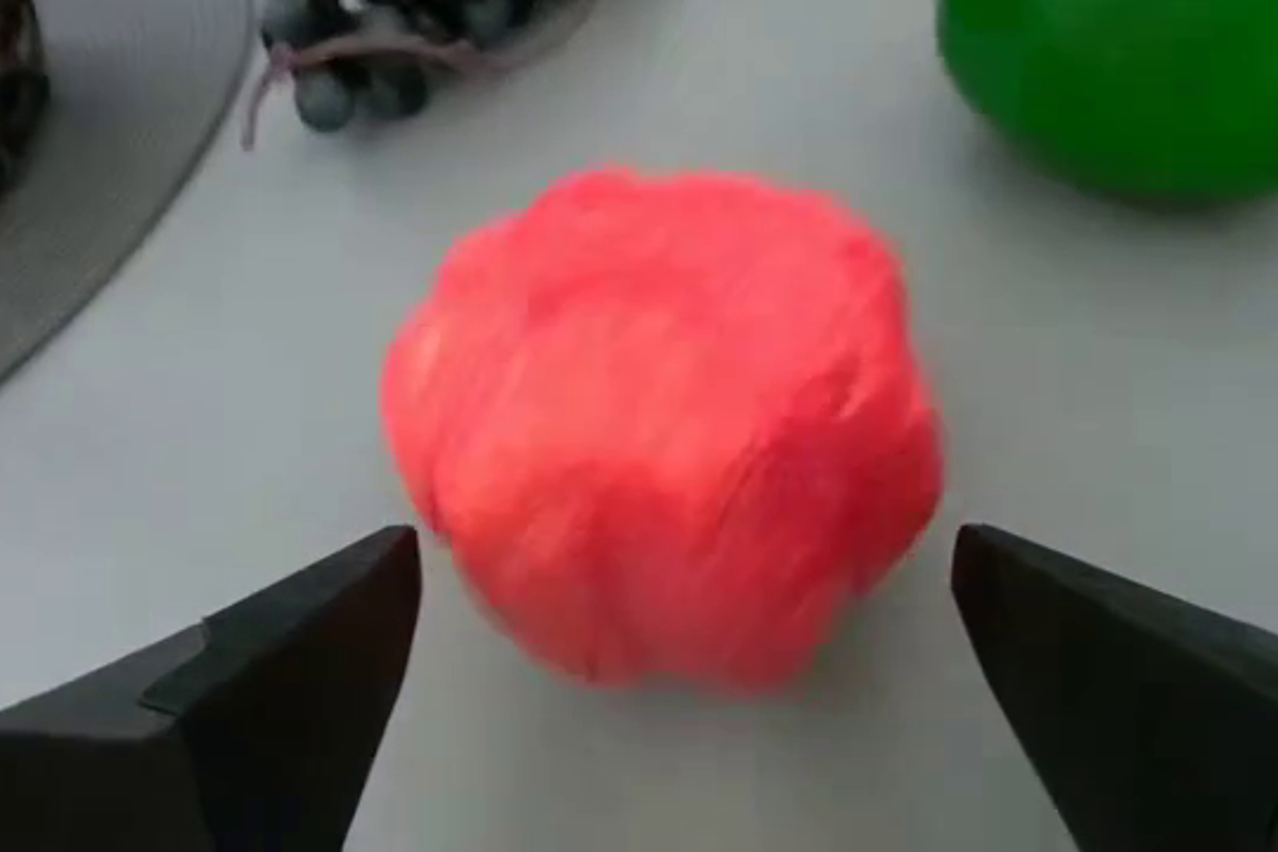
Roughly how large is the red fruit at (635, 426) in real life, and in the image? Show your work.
Real size ≈ 6.7 cm
Edge pixels: (382, 414), (940, 441)
Size in pixels = √((940 - 382)² + (441 - 414)²) = 559 px
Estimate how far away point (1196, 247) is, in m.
0.141
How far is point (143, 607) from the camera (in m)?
0.164
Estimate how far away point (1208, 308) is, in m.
0.134
